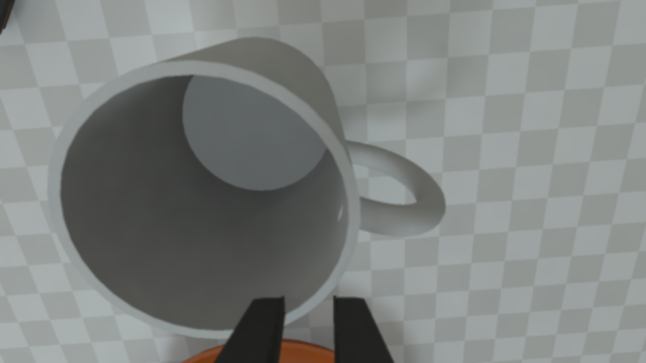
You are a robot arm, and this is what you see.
left/right + up/down from the gripper's centerline to the point at (346, 220)
In centimeters, please. Answer in JSON. Use signs: + is right and up.
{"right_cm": 1.0, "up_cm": 2.2}
Which vertical adjustment, up or down in the camera picture, aims the jaws straight at the point at (165, 42)? Answer in JSON.
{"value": "up"}
How far ahead along the tool axis is the mug from the TCP (centimeters)? Answer in JSON.
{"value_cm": 9.2}
